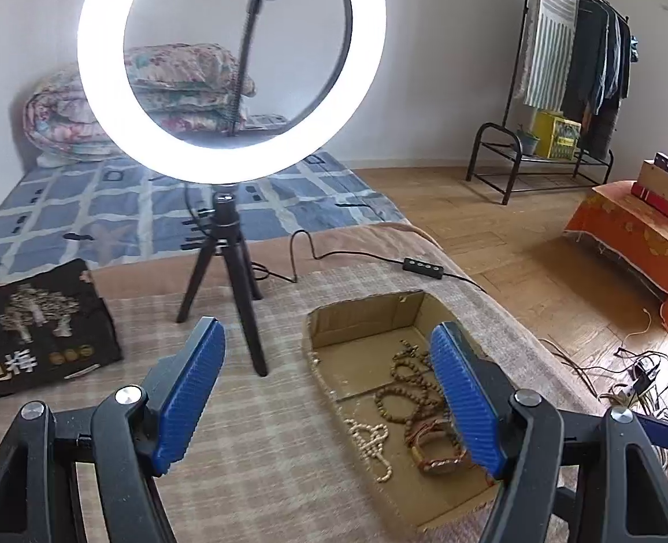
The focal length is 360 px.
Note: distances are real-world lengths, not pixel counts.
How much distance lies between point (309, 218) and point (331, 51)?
116.6 cm

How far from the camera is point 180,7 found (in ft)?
3.412

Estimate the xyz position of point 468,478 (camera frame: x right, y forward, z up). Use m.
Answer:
(0.133, 0.294, -0.208)

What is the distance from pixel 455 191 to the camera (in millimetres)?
1805

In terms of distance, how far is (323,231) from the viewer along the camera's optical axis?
65.3 cm

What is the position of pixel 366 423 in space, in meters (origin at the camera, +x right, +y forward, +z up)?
(0.034, 0.348, -0.158)

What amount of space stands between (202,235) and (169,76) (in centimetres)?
56.0

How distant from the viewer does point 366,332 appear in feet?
1.458

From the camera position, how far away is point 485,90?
1.895m

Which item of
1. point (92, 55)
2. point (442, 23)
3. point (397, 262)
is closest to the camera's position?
point (92, 55)

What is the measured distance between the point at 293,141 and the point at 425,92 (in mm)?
1779

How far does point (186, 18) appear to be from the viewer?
108.2 cm

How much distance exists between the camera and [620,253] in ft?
4.072

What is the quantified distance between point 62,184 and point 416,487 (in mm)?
1015

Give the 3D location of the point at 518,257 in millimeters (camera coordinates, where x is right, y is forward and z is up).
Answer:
(750, 1316, 43)

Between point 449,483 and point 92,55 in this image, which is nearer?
point 92,55

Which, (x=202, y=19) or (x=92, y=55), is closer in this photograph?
(x=92, y=55)

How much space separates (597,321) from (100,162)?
5.648 feet

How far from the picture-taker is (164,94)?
34.01 inches

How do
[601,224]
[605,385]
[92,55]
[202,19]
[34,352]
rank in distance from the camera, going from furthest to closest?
[601,224]
[202,19]
[605,385]
[34,352]
[92,55]

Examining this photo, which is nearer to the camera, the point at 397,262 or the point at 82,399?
the point at 82,399

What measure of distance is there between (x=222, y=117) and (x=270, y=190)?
386 mm

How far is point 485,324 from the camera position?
19.13 inches
